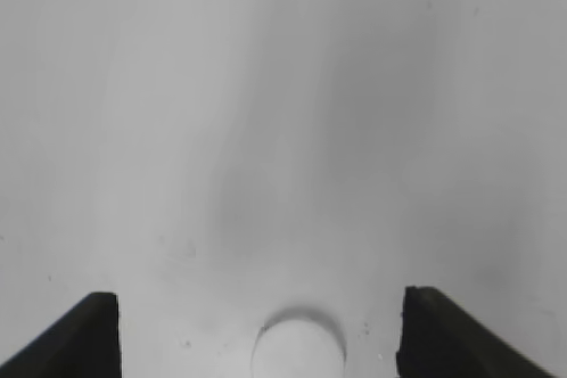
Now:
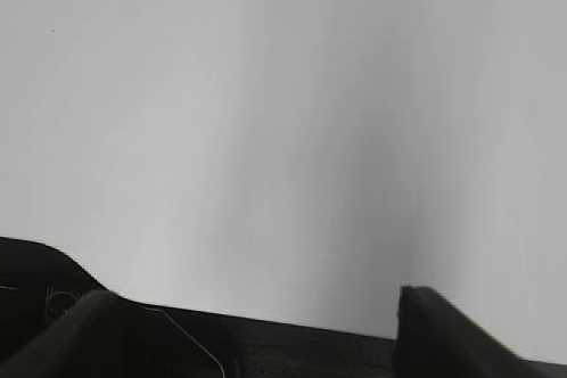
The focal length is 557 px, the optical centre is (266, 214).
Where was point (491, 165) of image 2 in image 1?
out of view
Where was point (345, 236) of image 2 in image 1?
out of view
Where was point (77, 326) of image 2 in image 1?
on the gripper
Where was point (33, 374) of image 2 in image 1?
on the gripper
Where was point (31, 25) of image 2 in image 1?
out of view
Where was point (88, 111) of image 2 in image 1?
out of view
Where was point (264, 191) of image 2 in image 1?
out of view
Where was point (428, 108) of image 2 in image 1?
out of view
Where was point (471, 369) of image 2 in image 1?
on the gripper
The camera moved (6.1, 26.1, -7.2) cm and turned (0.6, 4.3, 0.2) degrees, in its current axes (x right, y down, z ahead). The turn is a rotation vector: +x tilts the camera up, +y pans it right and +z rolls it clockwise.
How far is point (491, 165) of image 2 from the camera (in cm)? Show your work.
In image 1: out of view, so can't triangulate
Depth ≈ 30.4 cm
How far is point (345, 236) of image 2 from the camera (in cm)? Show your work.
In image 1: out of view, so can't triangulate
Depth ≈ 30.4 cm
